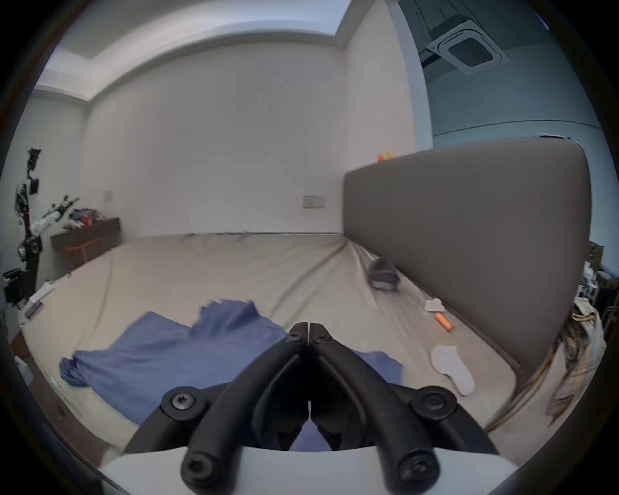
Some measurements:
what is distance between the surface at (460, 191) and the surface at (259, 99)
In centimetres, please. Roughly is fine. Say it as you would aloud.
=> one hundred fifty-four centimetres
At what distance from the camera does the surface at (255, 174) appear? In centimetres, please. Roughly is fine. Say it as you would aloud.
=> one hundred thirty-two centimetres
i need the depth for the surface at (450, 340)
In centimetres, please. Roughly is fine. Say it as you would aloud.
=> thirty-three centimetres
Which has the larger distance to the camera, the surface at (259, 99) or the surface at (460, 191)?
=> the surface at (259, 99)
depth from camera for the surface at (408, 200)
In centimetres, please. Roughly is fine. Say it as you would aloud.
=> sixty-two centimetres
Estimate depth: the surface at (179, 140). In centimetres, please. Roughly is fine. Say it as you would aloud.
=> one hundred twelve centimetres
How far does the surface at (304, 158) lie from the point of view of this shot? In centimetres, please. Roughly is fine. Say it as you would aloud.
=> one hundred thirty-three centimetres
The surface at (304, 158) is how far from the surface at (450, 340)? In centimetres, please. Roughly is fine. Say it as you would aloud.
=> one hundred forty-three centimetres
